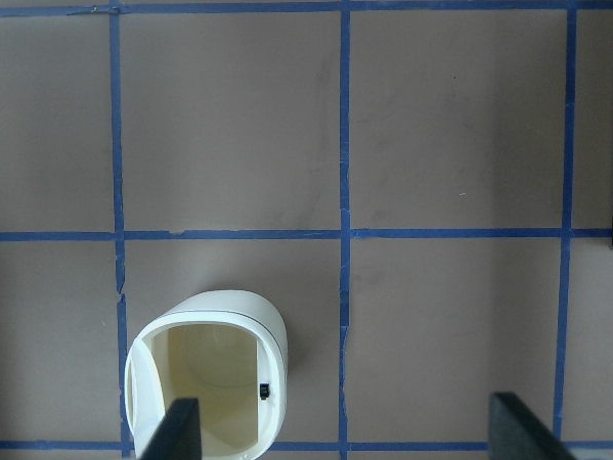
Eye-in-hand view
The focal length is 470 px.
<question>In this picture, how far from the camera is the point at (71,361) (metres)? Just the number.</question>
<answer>0.528</answer>
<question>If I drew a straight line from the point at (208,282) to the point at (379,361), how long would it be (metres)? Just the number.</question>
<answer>0.207</answer>
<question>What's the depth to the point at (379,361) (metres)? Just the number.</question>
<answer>0.523</answer>
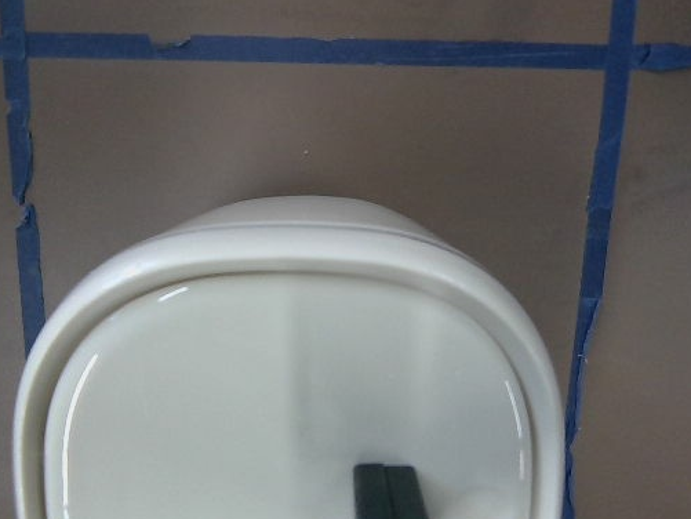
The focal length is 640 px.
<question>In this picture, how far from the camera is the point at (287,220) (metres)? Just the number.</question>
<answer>0.195</answer>
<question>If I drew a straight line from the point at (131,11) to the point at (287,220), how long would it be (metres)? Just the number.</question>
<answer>0.124</answer>
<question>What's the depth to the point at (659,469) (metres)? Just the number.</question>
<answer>0.301</answer>
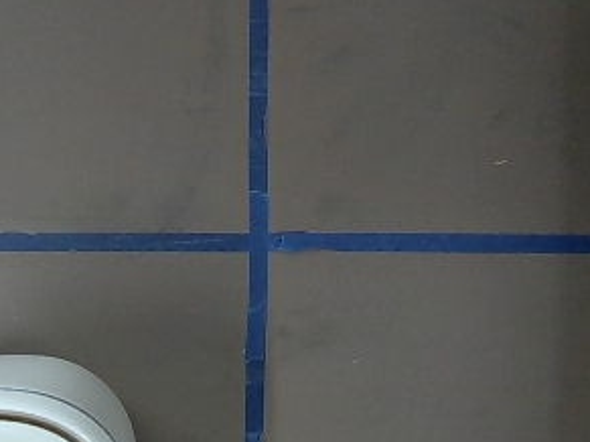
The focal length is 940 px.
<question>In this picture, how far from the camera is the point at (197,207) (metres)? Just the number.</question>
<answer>0.489</answer>
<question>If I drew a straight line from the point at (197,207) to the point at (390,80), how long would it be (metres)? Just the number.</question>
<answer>0.119</answer>
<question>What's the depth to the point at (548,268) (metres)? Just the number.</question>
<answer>0.515</answer>
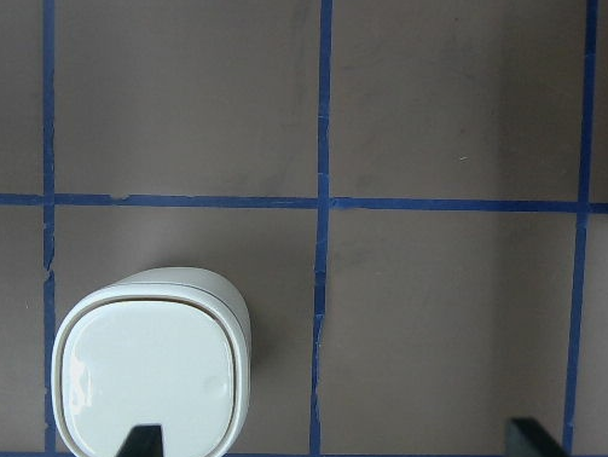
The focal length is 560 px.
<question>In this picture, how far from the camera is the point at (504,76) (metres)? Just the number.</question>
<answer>0.502</answer>
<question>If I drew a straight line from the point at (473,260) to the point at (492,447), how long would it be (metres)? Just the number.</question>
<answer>0.180</answer>
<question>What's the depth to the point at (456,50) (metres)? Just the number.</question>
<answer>0.498</answer>
